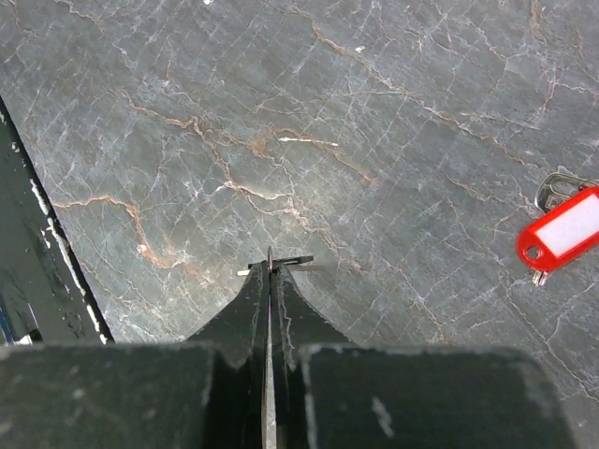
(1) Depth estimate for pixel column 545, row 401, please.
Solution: About 0.032m from the camera.
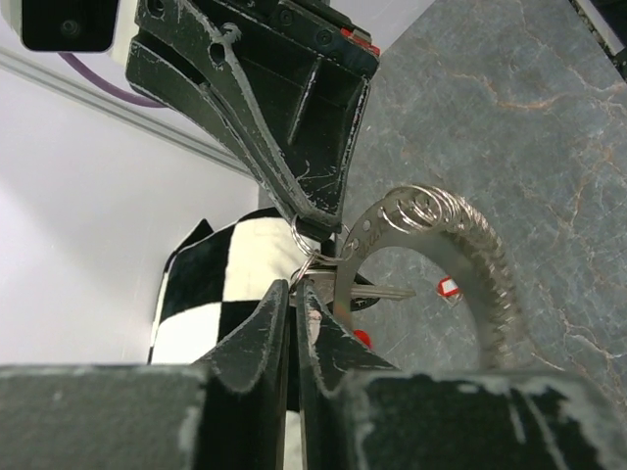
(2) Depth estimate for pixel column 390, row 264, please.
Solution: About 0.605m from the camera.
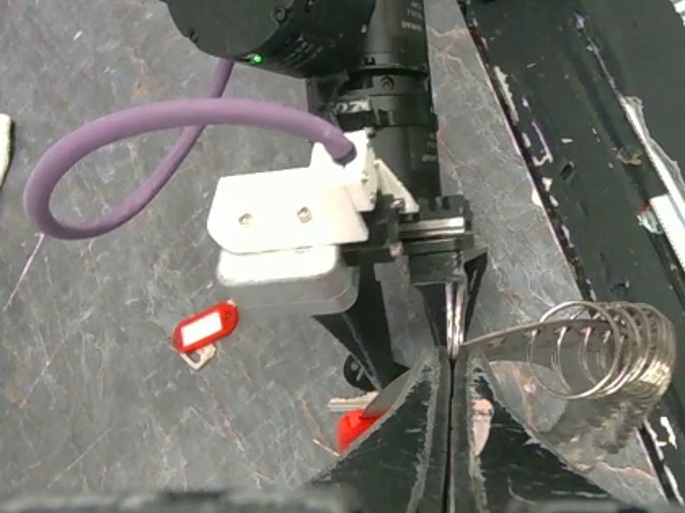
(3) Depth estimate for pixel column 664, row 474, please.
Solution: About 0.304m from the camera.
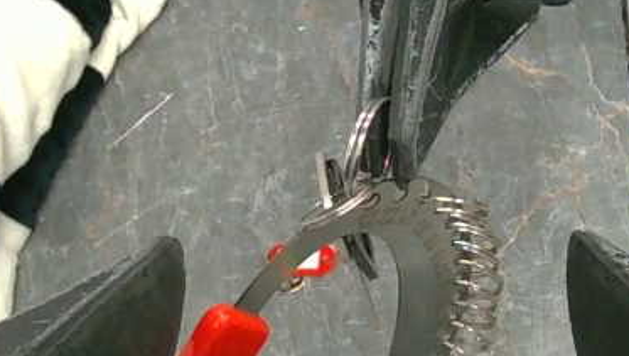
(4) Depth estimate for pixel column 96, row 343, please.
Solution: About 0.108m from the camera.
